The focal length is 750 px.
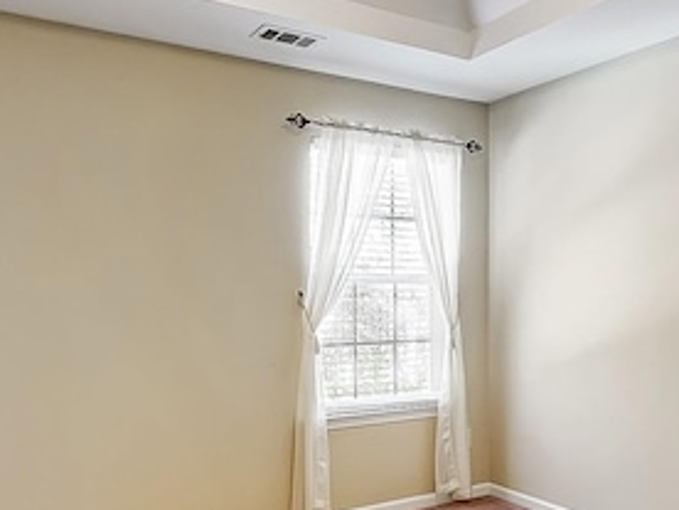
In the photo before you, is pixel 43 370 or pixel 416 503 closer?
pixel 43 370

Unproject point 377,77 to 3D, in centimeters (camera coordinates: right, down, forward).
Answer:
(23, -95, 412)

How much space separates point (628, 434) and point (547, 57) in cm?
191

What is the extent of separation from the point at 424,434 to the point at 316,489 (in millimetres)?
749

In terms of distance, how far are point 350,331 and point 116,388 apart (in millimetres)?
1247

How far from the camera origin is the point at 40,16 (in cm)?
348

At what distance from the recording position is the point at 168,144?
146 inches

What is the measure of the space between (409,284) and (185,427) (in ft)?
4.83

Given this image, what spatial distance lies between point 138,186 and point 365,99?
131cm

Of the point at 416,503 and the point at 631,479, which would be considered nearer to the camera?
the point at 631,479

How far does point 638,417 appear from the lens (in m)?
3.43

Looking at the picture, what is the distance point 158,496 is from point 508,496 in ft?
6.47

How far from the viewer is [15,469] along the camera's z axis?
3.36m

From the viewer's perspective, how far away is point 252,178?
389 cm

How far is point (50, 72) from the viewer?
3.52 metres

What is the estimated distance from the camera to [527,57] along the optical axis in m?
3.68

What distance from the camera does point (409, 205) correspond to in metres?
4.34

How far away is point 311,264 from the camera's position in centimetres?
399

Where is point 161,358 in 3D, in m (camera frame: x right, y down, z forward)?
(-0.81, 0.49, 3.66)

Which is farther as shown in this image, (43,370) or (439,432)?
(439,432)

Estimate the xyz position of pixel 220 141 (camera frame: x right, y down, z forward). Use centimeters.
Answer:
(-55, -54, 383)
